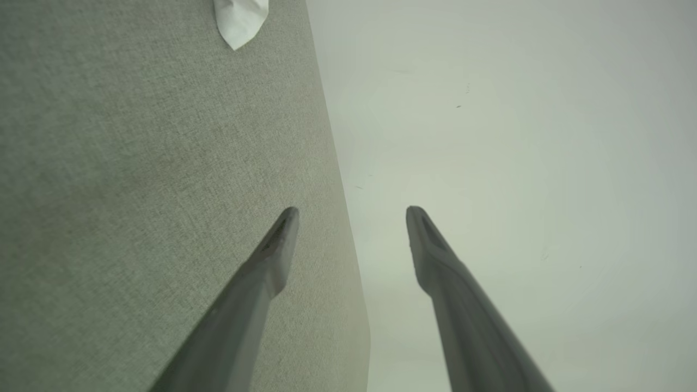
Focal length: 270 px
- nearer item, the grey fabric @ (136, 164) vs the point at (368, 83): The grey fabric @ (136, 164)
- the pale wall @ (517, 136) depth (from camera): 584 mm
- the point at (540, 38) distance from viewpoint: 484 mm
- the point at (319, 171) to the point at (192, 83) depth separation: 192 mm
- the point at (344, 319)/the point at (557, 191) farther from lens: The point at (557, 191)
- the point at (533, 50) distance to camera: 496 mm
